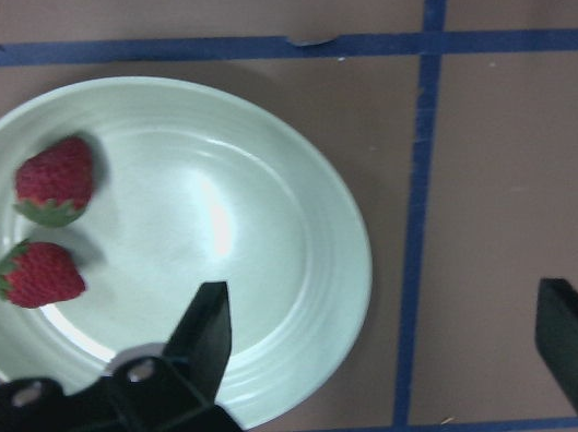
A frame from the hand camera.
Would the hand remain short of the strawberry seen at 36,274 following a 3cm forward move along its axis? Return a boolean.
true
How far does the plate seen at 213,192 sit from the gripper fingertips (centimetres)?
11.5cm
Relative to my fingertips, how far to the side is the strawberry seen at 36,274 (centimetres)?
left 16.2cm
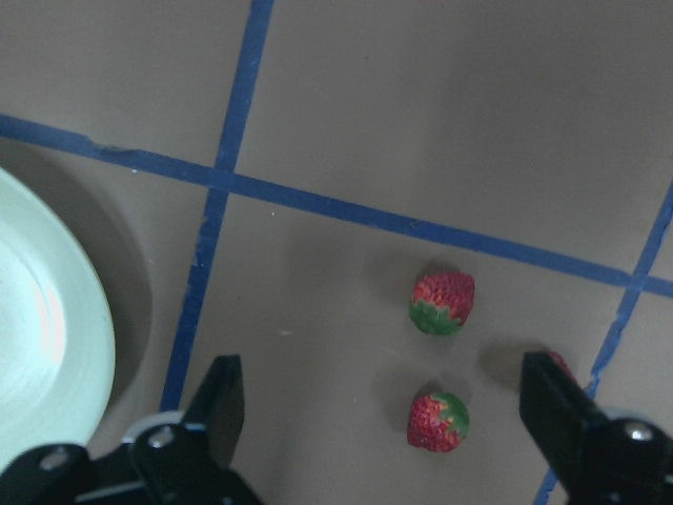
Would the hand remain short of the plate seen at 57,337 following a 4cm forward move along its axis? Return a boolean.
true
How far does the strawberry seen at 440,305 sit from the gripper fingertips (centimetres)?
9.0cm
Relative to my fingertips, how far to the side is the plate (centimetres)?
left 15.4cm
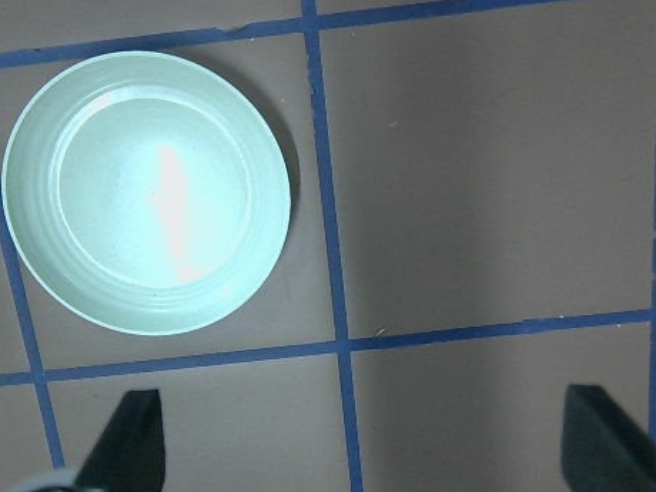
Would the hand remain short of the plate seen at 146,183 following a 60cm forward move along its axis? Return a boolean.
false
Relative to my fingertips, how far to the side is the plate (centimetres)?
left 13.8cm
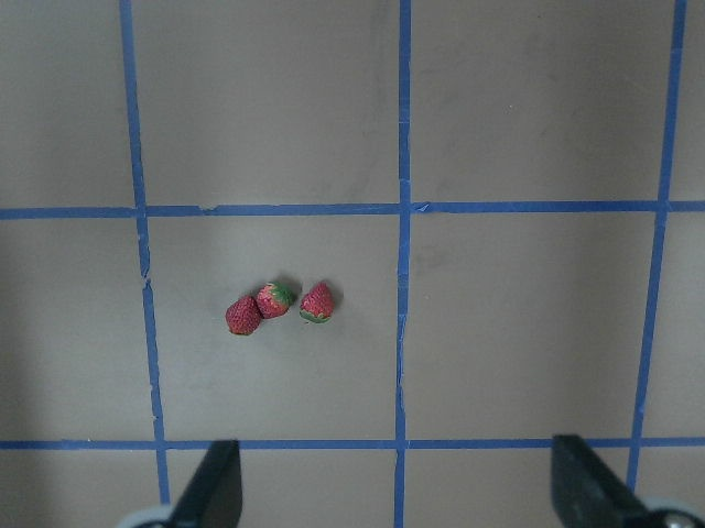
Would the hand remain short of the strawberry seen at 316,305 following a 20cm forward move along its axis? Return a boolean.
true
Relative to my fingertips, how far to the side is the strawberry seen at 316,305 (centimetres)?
left 4.9cm
